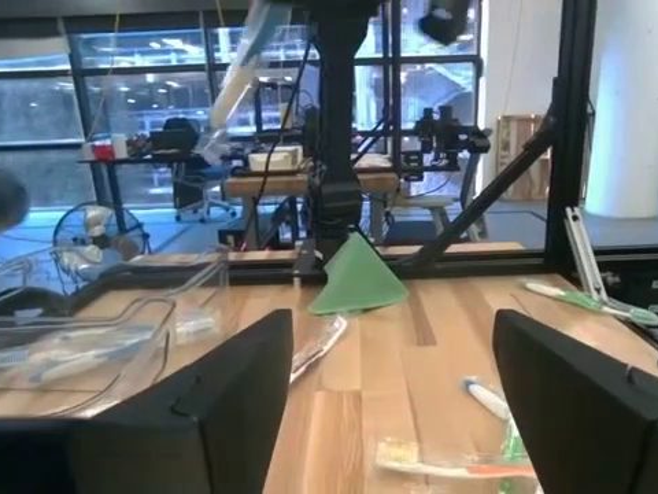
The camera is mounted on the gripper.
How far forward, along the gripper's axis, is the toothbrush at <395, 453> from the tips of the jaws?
Roughly 170mm.
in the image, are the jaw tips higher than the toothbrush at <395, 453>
Yes.
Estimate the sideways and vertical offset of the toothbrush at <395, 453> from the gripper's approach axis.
Right 16mm; down 207mm.
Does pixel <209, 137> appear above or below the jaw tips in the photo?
Above.
